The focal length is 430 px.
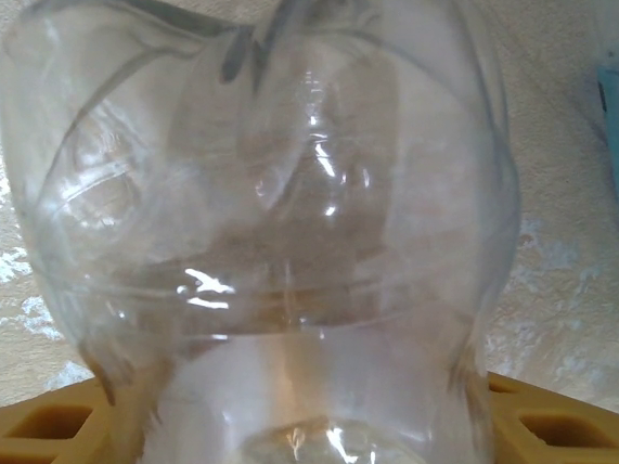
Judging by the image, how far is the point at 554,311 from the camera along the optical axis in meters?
0.114

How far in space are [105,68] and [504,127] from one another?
0.272ft

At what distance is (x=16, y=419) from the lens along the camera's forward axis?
0.067 metres

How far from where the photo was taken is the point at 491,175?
0.097m

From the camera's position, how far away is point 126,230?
86 mm

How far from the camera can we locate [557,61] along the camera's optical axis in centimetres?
9.0

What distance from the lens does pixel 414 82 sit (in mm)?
87

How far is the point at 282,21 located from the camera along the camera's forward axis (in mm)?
81

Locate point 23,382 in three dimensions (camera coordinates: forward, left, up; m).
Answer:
(0.100, 0.068, -0.035)

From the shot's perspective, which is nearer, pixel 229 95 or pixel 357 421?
pixel 357 421

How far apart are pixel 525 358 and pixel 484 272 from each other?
0.033 m

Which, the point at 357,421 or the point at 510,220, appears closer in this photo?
the point at 357,421

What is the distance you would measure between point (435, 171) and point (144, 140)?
0.061 metres

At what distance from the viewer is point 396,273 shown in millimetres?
92

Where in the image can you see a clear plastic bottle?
(267,210)

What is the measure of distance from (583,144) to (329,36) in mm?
63

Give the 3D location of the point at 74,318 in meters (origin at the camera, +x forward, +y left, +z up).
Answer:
(0.090, 0.050, -0.018)
